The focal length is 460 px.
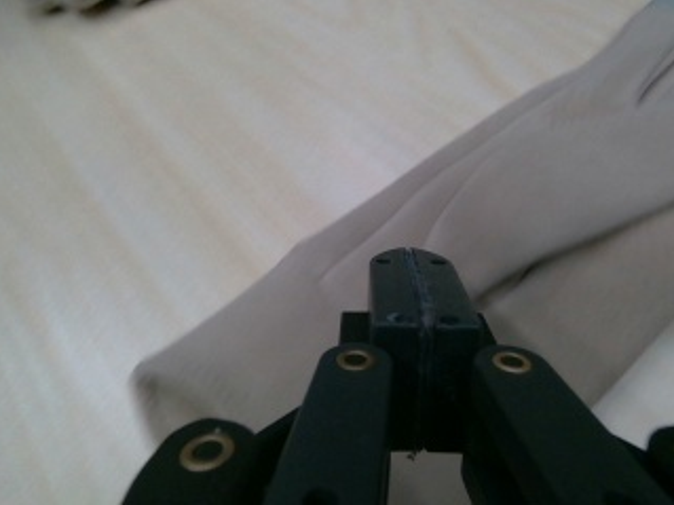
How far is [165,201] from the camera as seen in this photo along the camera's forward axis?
167mm

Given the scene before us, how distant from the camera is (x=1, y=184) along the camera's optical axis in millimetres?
181

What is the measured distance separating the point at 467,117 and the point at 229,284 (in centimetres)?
10.4

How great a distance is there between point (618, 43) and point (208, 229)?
0.554 ft

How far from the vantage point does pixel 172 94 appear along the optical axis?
19.0 centimetres

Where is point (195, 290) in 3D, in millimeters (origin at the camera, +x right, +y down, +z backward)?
(-45, 12, -150)

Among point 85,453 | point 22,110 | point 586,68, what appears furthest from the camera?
point 22,110

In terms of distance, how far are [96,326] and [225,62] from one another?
116 millimetres

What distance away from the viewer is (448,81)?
0.576 feet

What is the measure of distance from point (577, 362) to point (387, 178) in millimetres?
85

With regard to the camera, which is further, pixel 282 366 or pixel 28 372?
pixel 28 372

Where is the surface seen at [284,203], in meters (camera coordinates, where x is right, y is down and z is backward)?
(-0.018, -0.017, -0.160)

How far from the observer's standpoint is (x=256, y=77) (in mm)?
188

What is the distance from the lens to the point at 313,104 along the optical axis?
178mm

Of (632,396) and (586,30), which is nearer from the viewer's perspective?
(632,396)

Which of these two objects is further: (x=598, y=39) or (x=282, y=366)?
(x=598, y=39)

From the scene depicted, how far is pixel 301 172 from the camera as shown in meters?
0.165

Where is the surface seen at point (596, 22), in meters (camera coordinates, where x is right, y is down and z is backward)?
(0.106, -0.094, -0.180)

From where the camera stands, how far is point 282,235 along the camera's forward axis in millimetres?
155

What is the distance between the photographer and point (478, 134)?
6.41 inches

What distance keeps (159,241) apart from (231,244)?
0.084ft

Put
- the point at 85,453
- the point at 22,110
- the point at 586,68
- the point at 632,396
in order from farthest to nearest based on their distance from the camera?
the point at 22,110, the point at 586,68, the point at 85,453, the point at 632,396

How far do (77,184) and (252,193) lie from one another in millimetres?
68
